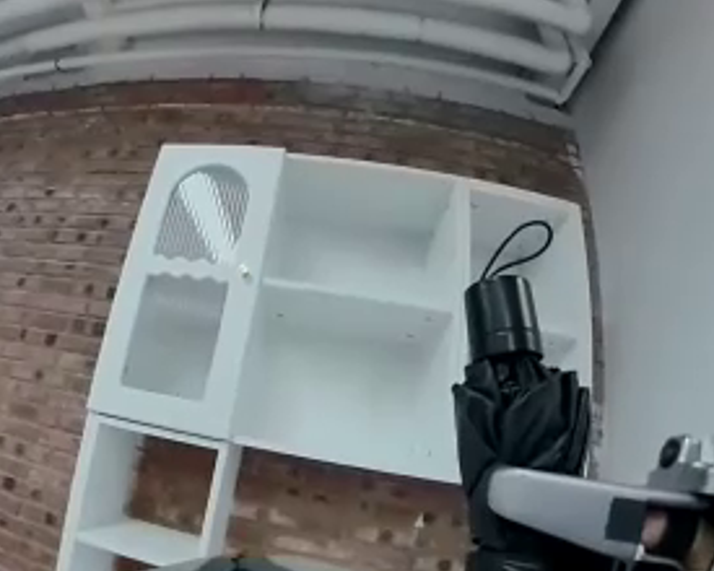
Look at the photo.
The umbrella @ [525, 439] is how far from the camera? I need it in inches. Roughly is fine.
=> 8 inches.
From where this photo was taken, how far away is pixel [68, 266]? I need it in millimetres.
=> 989 millimetres.
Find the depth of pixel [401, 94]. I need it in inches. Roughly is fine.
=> 56 inches.
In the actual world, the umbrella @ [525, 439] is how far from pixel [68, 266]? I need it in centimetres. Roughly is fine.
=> 125 centimetres.
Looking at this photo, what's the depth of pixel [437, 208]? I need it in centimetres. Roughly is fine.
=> 99 centimetres.
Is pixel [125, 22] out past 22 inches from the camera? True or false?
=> True.
